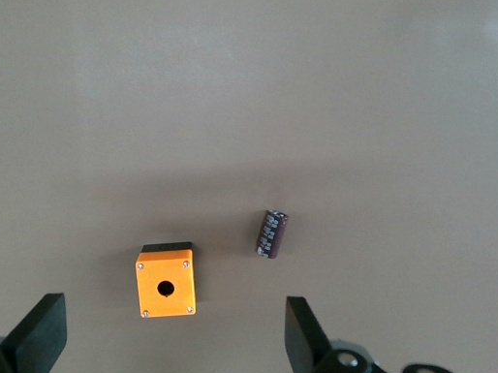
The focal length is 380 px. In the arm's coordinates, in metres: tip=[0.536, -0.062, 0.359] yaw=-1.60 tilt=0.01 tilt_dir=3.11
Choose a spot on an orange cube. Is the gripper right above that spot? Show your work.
Orange cube: at (164, 287)
Spot straight below the gripper: (193, 179)
Gap right in the picture ≈ -0.040 m
Gap up in the picture ≈ -0.135 m
Picture right, in the arm's axes = (cos(yaw), sin(yaw)) = (cos(-1.60), sin(-1.60)) = (-0.029, -1.000)
Picture up, in the arm's axes = (-sin(yaw), cos(yaw)) = (1.000, -0.029)
Move = gap right × picture right + gap up × picture up = -0.040 × (-0.029, -1.000) + (-0.135) × (1.000, -0.029) = (-0.134, 0.044) m
New position = tip + move = (0.536, -0.062) + (-0.134, 0.044) = (0.402, -0.018) m
Distance to move = √((-0.134)² + 0.044²) = 0.141 m
Lined up (within 0.02 m)? 0.141 ≥ 0.02, so no
